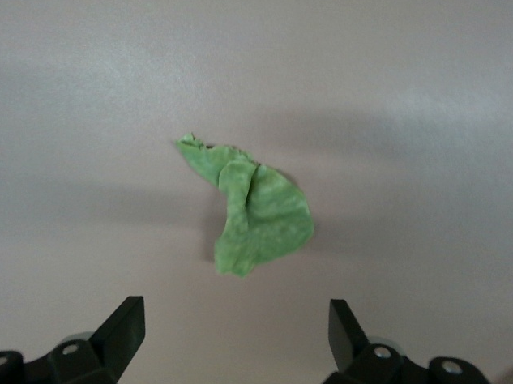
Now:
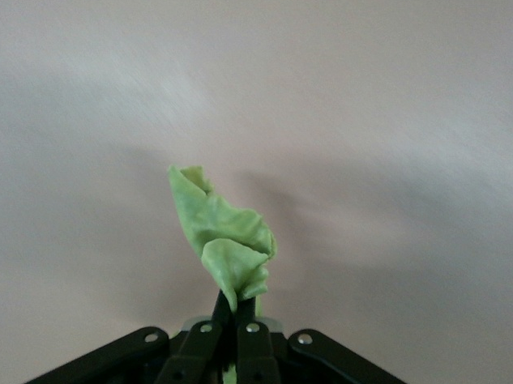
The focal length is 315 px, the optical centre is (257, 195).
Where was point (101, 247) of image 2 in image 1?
[204, 258]
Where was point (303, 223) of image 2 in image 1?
[365, 220]
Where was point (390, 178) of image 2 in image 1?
[431, 178]
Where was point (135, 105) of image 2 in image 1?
[225, 143]
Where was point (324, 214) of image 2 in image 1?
[381, 211]
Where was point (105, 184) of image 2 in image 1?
[204, 208]
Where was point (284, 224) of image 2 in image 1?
[350, 223]
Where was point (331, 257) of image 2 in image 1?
[388, 243]
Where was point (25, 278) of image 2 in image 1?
[143, 289]
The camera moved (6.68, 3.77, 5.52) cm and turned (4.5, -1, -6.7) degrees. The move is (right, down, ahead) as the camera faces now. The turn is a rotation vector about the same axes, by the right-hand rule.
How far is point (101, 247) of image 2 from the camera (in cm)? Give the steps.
Match in image 1: (204, 258)
Lens distortion: small
Without the rotation = (204, 258) rotated by (-4.5, 1, 6.7) degrees = (200, 277)
Shift in x = 200 - 101 = 99 px
Pixels from centre = 200 - 257 = -57 px
Depth = (focal length * move right - pixels from centre * move ahead) / shift = (315 * 6.68 - (-57) * 5.52) / 99 = (2104.2 - (-314.64)) / 99 = 2418.84 / 99 = 24.4 cm
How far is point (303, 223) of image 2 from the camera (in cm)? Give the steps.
Match in image 1: (365, 220)
Lens distortion: small
Without the rotation = (365, 220) rotated by (-4.5, 1, 6.7) degrees = (367, 258)
Shift in x = 367 - 303 = 64 px
Pixels from centre = 367 - 257 = 110 px
Depth = (focal length * move right - pixels from centre * move ahead) / shift = (315 * 6.68 - 110 * 5.52) / 64 = (2104.2 - 607.2) / 64 = 1497 / 64 = 23.4 cm
